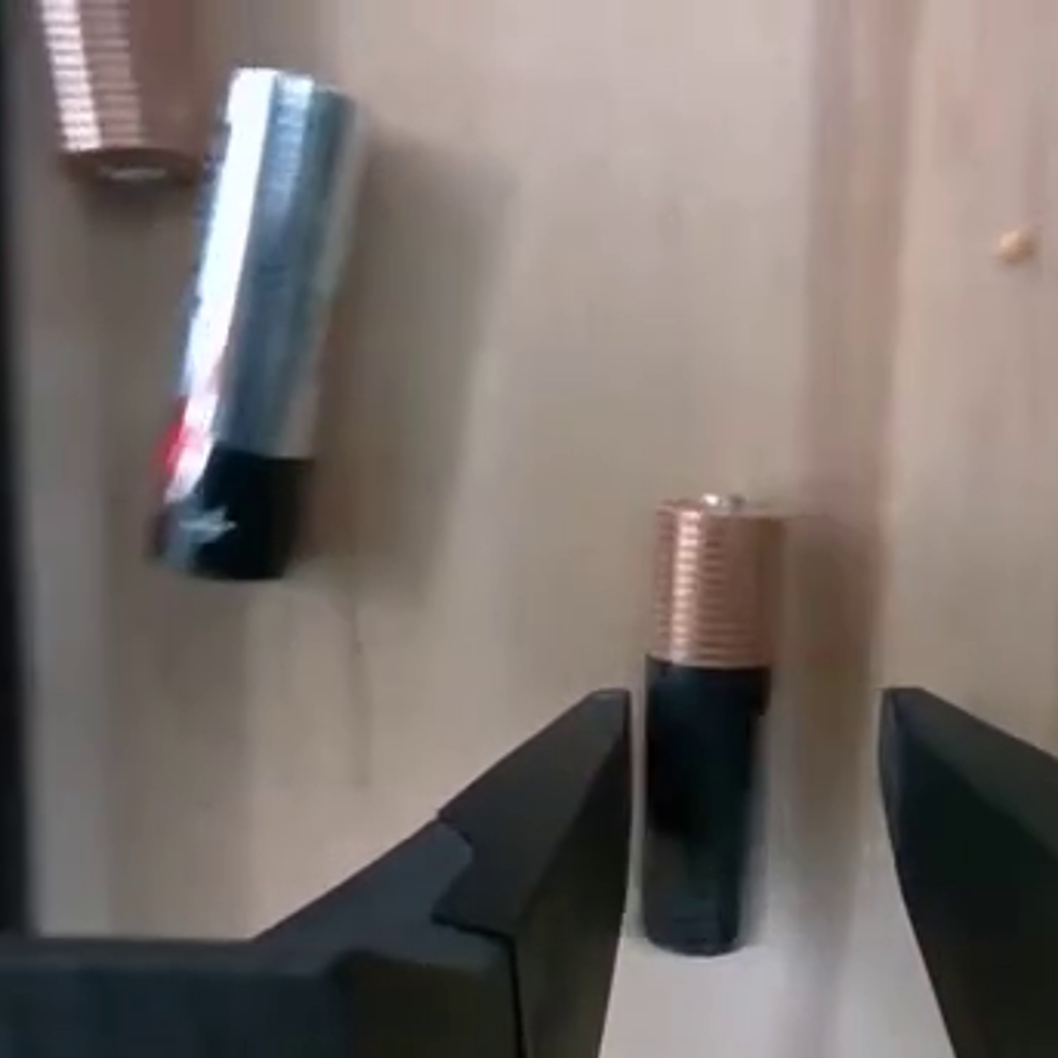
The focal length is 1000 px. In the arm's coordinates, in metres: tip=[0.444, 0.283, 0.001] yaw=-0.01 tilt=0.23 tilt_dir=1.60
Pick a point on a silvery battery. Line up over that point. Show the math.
Silvery battery: pixel (257, 325)
Spot straight below the gripper: (771, 738)
Error right in the picture ≈ -0.049 m
Error up in the picture ≈ 0.043 m
Picture right, in the arm's axes = (cos(yaw), sin(yaw)) = (cos(-0.01), sin(-0.01)) = (1.000, -0.010)
Picture up, in the arm's axes = (-sin(yaw), cos(yaw)) = (0.010, 1.000)
Move = error right × picture right + error up × picture up = -0.049 × (1.000, -0.010) + 0.043 × (0.010, 1.000) = (-0.049, 0.043) m
Goal = tip + move = (0.444, 0.283) + (-0.049, 0.043) = (0.395, 0.326) m
Length of the move = √((-0.049)² + 0.043²) = 0.065 m
Lined up to begin with (within 0.02 m)? 0.065 ≥ 0.02, so no
